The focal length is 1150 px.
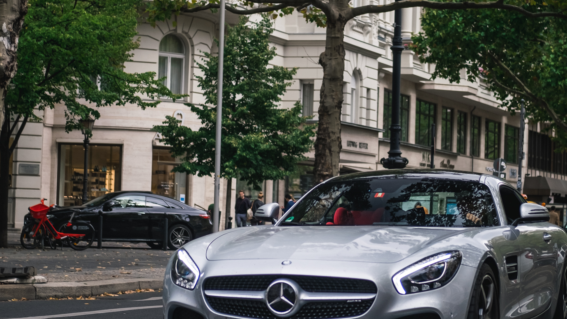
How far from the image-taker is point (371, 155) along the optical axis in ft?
157

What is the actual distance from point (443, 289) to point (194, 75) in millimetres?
33213

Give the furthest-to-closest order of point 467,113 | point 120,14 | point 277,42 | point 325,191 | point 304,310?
point 467,113
point 277,42
point 120,14
point 325,191
point 304,310

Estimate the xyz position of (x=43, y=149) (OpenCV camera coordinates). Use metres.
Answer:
(-7.83, -0.33, 38.35)

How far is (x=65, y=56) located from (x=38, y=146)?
42.5 ft

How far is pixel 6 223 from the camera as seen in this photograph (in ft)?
92.4

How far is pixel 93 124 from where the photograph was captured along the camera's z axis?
36.4 metres

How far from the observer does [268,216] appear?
8699 millimetres

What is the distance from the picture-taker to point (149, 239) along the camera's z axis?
28078 mm

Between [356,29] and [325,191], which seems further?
[356,29]

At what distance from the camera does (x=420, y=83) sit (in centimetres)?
5216

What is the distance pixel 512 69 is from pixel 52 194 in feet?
59.1

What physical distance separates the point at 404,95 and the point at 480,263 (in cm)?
4442

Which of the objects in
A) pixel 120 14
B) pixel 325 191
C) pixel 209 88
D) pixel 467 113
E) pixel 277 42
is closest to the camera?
pixel 325 191

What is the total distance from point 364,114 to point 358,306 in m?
41.0

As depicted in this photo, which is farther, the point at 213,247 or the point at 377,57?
the point at 377,57

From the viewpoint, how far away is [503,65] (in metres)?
42.9

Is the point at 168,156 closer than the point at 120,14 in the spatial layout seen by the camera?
No

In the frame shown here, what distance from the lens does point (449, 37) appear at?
40.1 meters

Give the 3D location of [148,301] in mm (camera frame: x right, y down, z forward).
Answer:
(-1648, 1745, 14177)

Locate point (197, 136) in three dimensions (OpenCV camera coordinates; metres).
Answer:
(-2.56, -0.69, 34.59)

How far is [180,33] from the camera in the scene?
39559mm

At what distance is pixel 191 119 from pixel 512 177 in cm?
3110
